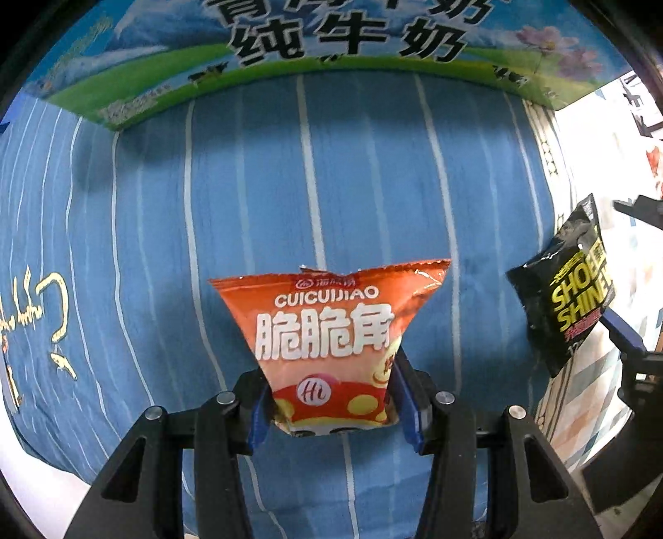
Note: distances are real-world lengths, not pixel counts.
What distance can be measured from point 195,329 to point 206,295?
38mm

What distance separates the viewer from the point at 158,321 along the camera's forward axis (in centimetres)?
21.9

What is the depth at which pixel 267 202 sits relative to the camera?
0.21 m

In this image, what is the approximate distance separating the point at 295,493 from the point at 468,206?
1.264ft

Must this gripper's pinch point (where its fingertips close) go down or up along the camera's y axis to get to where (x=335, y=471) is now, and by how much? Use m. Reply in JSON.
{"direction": "down", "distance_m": 0.189}

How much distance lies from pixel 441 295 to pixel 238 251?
7.21 inches

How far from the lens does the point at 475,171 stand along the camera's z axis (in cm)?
20.4

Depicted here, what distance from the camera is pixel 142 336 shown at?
8.69 inches

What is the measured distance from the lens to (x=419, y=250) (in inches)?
8.31

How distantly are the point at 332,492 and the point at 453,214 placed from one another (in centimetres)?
34.8

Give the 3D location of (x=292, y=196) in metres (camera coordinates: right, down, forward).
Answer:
(-0.035, -0.071, 0.207)

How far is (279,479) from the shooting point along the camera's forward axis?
239 mm

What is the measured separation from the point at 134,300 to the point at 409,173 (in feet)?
1.01

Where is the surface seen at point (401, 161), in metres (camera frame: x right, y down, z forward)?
(0.060, -0.105, 0.203)

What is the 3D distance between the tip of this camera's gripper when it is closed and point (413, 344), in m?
0.12

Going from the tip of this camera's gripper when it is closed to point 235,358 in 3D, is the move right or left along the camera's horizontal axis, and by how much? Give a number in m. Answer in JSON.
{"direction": "left", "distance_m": 0.093}

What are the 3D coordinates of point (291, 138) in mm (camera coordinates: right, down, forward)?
(-38, -125, 200)

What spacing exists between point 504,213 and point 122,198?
41.0 cm

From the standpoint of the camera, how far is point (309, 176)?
0.672ft

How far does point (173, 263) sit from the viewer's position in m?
0.21

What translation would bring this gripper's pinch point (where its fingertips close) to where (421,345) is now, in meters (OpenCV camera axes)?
(0.081, 0.025, 0.090)

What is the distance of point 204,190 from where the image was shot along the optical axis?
0.673ft
